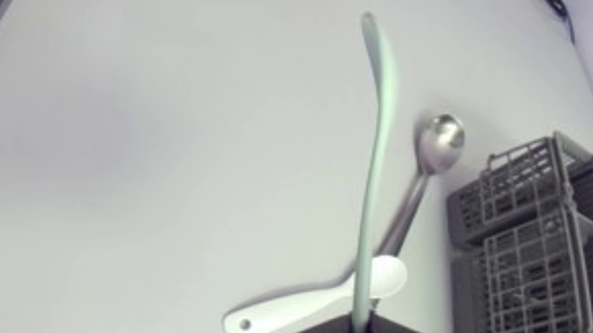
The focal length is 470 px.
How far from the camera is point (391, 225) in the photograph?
13.46 inches

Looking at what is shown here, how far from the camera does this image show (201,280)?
250 millimetres

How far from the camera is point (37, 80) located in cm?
24.7

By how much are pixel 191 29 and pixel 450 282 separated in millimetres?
278

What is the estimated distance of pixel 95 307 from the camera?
21.4 centimetres

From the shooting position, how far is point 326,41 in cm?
39.6

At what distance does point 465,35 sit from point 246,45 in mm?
334

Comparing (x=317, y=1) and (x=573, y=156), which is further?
(x=317, y=1)

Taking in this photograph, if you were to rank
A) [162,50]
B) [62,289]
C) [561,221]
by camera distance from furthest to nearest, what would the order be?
[162,50]
[561,221]
[62,289]

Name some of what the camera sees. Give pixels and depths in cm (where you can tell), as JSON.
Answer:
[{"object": "pale green spoon", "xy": [385, 97]}, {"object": "white spoon", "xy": [293, 309], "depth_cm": 26.3}]

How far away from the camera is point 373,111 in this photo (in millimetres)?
386

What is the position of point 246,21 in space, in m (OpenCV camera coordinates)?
(-0.042, -0.115, 0.356)

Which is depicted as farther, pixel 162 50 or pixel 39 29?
pixel 162 50

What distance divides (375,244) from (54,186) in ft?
0.710

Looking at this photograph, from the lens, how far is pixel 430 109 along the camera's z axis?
0.433m

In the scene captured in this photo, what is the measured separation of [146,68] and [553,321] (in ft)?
1.011

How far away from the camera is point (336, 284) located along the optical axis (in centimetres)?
29.4

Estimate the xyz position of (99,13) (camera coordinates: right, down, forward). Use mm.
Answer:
(-138, -106, 290)
